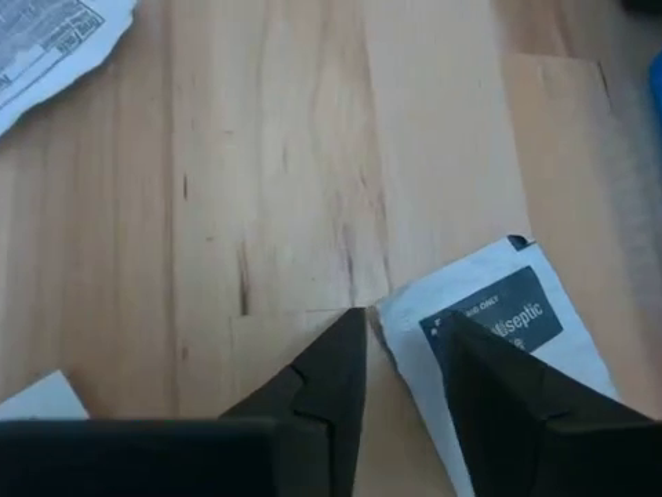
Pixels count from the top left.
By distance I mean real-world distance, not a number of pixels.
Distance of pixel (590, 50) relative to pixel (97, 338)? A rough figure will do.
Answer:
Approximately 17 cm
What's the depth of pixel (501, 425) in this frame? A rough figure will do.
Answer:
Approximately 7 cm
Please determine how far apart pixel (255, 36) and pixel (393, 130) are. A rough figure will do.
Answer:
Approximately 5 cm
For this image, is pixel (131, 112) less than 6 cm away from the camera? (Y/N)
Answer:
N
What depth does the camera see pixel (97, 338) at? A rough figure will do.
Answer:
Approximately 10 cm
